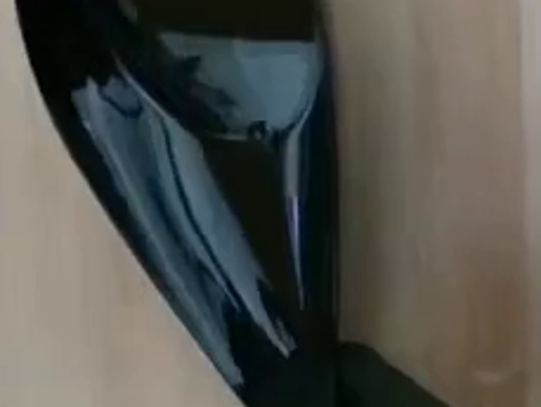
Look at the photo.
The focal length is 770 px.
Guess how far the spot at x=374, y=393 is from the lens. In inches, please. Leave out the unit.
3.4
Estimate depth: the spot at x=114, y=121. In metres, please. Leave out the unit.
0.113
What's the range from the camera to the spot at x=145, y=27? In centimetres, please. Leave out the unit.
10.9
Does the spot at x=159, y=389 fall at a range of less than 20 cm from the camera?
Yes
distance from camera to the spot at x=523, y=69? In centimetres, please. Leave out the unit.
9.8
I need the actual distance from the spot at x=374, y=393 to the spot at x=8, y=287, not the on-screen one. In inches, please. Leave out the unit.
3.2
